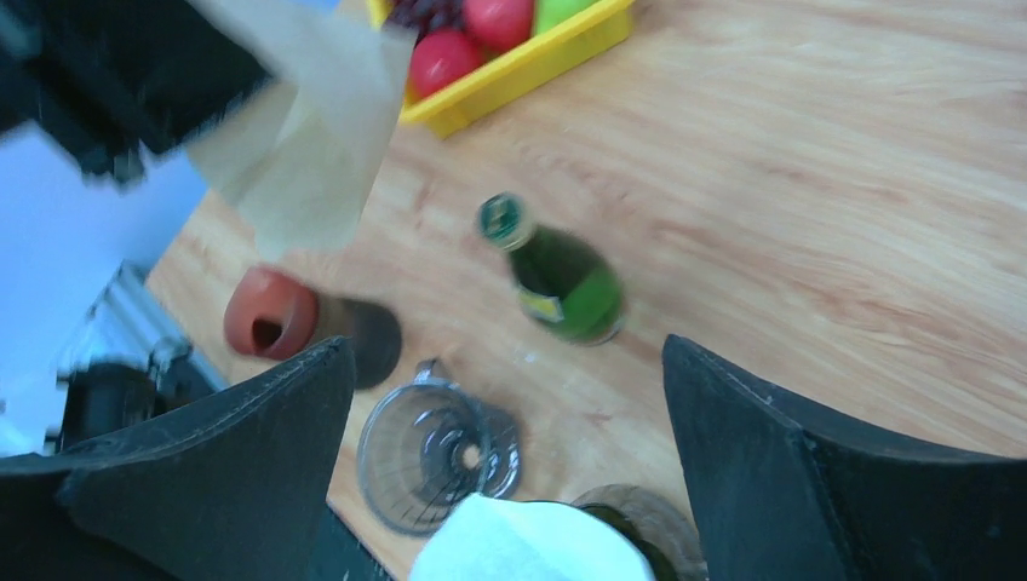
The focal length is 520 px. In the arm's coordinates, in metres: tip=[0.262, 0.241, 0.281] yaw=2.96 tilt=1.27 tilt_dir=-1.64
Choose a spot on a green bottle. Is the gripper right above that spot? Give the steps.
Green bottle: at (568, 283)
Spot straight below the gripper: (635, 434)
Error right in the picture ≈ -0.015 m
Error up in the picture ≈ 0.080 m
Picture right, in the arm's axes = (cos(yaw), sin(yaw)) = (cos(2.96), sin(2.96)) = (-0.984, 0.181)
Picture up, in the arm's axes = (-sin(yaw), cos(yaw)) = (-0.181, -0.984)
Move = error right × picture right + error up × picture up = -0.015 × (-0.984, 0.181) + 0.080 × (-0.181, -0.984) = (0.000, -0.081) m
Goal = tip + move = (0.262, 0.241) + (0.000, -0.081) = (0.262, 0.160) m
Length of the move = √(0.000² + (-0.081)²) = 0.081 m
Lined up (within 0.02 m)? 0.081 ≥ 0.02, so no
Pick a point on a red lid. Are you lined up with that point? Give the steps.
Red lid: at (273, 303)
Spot straight below the gripper: (635, 434)
Error right in the picture ≈ -0.245 m
Error up in the picture ≈ 0.096 m
Picture right, in the arm's axes = (cos(yaw), sin(yaw)) = (cos(2.96), sin(2.96)) = (-0.984, 0.181)
Picture up, in the arm's axes = (-sin(yaw), cos(yaw)) = (-0.181, -0.984)
Move = error right × picture right + error up × picture up = -0.245 × (-0.984, 0.181) + 0.096 × (-0.181, -0.984) = (0.224, -0.139) m
Goal = tip + move = (0.262, 0.241) + (0.224, -0.139) = (0.486, 0.102) m
Length of the move = √(0.224² + (-0.139)²) = 0.264 m
Lined up (within 0.02 m)? 0.264 ≥ 0.02, so no
